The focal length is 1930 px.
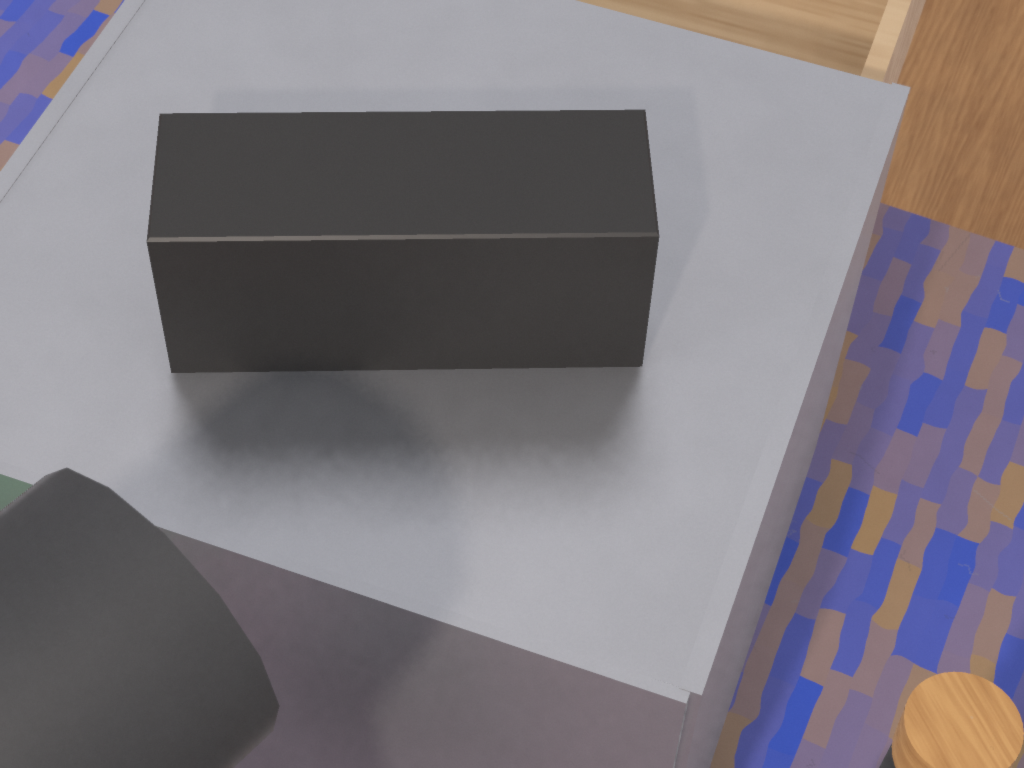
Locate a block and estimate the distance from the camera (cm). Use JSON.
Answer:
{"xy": [403, 240], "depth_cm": 52.8}

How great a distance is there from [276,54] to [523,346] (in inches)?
6.18

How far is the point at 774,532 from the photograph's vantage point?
2.168 ft

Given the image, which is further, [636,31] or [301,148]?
[636,31]

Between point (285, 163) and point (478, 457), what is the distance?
100mm

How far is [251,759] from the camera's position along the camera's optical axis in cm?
64.3

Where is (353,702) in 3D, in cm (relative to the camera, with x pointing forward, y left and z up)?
(58.2, 4.8, -9.6)

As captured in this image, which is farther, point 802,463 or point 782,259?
point 802,463

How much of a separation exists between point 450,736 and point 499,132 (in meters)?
0.18

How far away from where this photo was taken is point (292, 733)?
615 millimetres

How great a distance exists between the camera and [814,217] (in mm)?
616

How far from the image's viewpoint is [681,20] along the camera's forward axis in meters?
0.81

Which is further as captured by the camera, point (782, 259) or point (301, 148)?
point (782, 259)

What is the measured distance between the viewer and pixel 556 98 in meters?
0.65

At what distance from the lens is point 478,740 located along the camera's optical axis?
57.2cm

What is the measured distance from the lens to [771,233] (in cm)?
61.2

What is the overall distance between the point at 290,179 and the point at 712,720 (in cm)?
22.7

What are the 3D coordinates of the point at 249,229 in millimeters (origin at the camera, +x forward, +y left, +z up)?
(527, 72, 42)
